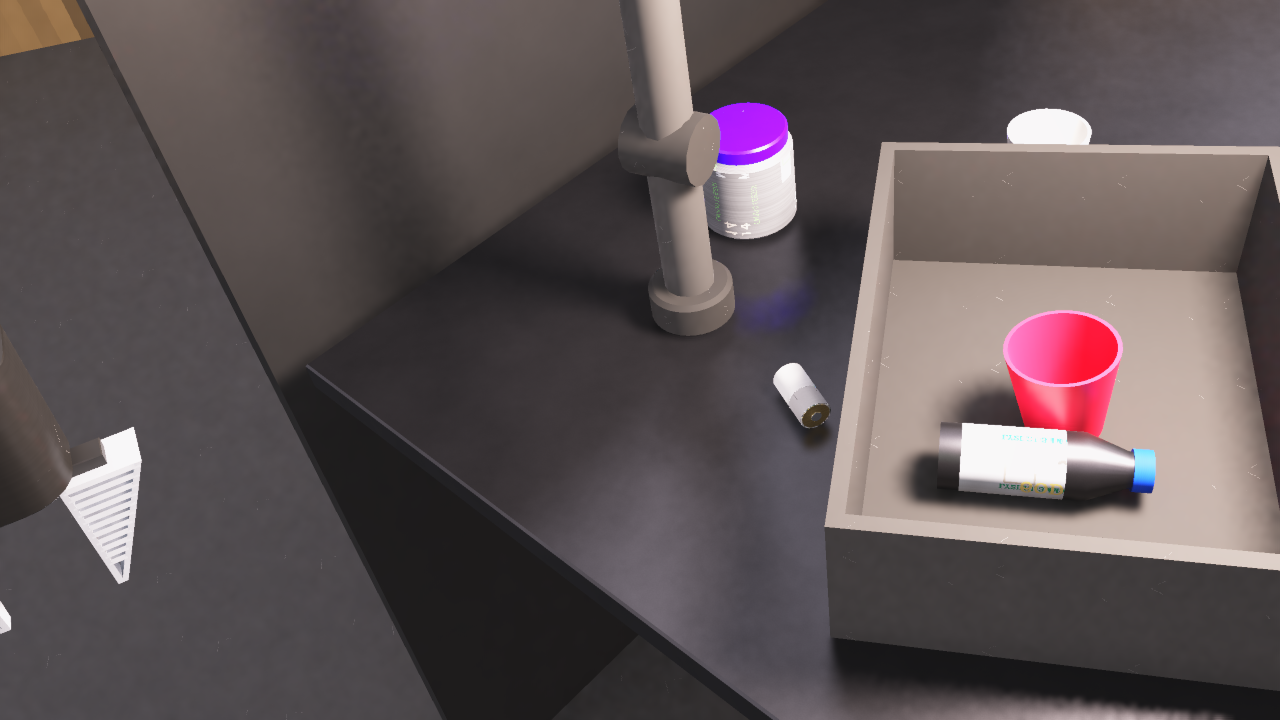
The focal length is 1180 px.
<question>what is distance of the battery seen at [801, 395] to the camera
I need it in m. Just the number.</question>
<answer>0.91</answer>
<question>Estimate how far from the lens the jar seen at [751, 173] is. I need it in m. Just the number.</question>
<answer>1.04</answer>
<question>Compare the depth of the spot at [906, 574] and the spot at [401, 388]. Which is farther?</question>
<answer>spot at [401, 388]</answer>
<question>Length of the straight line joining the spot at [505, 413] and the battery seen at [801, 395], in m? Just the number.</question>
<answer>0.25</answer>
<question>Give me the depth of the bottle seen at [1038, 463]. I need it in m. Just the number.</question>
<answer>0.81</answer>
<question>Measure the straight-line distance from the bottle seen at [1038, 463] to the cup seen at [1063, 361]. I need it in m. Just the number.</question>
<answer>0.10</answer>
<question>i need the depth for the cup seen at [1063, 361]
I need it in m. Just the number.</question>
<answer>0.87</answer>
